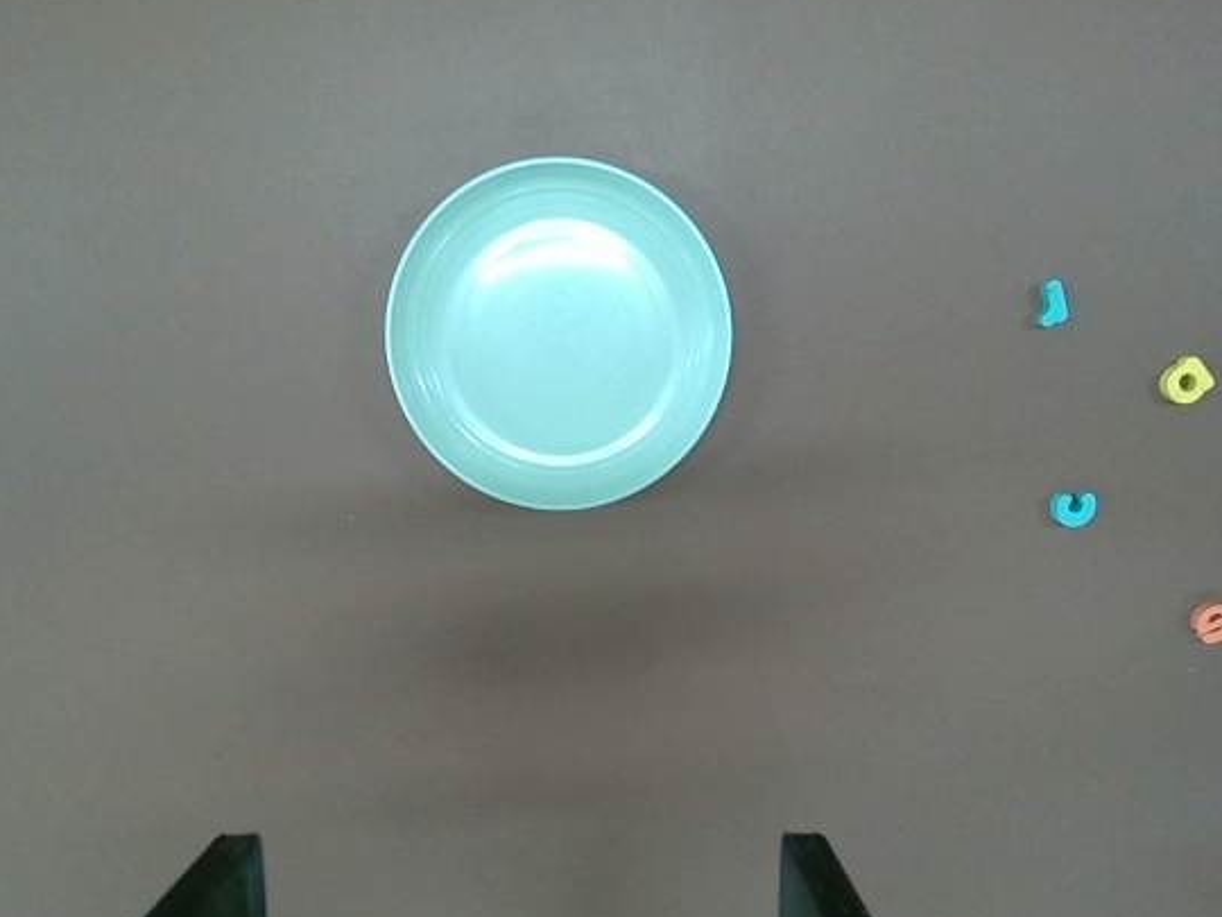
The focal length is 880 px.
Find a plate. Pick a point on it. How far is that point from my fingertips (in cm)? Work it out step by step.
Where the fingertips would meet: pixel (524, 853), depth ≈ 16.4 cm
Plate: pixel (560, 320), depth ≈ 51.4 cm
Forward = object depth - fingertip depth = 51.4 - 16.4 = 35.0 cm
Right of the fingertips ≈ -0.1 cm
Down from the fingertips ≈ -18.0 cm
Total distance = √(forward² + right² + down²) = √(35.0² + (-0.1)² + (-18.0)²) = 39.4 cm
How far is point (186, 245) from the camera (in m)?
0.51
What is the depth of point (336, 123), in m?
0.49
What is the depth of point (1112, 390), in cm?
53.1
